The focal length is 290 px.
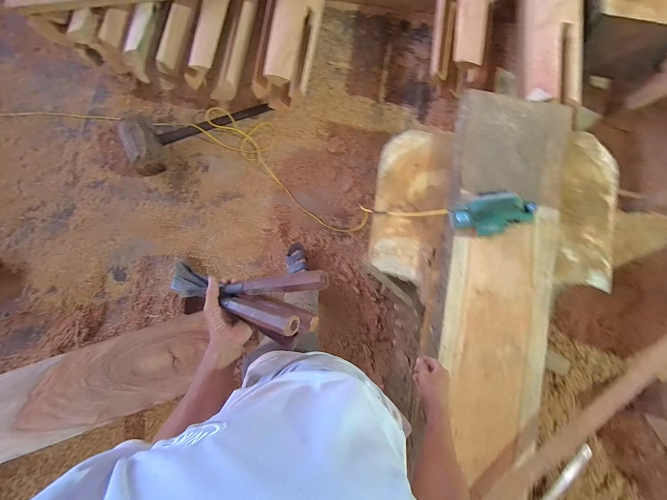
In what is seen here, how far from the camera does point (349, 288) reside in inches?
54.19

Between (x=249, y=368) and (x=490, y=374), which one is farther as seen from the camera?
(x=490, y=374)

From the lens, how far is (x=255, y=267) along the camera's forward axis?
1438 millimetres

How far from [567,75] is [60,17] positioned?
2.248 m

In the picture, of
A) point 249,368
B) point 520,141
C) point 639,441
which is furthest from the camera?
point 639,441

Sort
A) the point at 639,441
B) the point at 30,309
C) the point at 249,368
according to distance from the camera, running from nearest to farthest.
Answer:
1. the point at 249,368
2. the point at 639,441
3. the point at 30,309

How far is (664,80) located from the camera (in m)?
1.326

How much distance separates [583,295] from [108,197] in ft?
8.078

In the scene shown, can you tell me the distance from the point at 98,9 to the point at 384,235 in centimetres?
168.9

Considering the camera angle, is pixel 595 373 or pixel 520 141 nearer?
pixel 520 141

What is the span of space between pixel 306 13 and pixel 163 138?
90.3 centimetres

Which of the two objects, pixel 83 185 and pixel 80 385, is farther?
pixel 83 185

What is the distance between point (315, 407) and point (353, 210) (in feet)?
3.826

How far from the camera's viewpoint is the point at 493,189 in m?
1.071

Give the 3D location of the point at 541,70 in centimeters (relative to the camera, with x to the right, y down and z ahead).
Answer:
(89.8, -77.4, 124.8)

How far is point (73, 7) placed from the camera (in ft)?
4.363

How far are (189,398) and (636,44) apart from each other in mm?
2220

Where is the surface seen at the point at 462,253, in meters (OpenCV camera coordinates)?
(0.447, 0.011, 1.000)

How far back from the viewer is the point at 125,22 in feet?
4.411

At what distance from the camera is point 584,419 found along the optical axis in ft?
2.877

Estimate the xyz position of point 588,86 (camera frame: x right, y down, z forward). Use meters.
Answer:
(1.449, -0.931, 1.647)

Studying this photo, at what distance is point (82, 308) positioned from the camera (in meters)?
1.416

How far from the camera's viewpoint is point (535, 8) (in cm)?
128.9
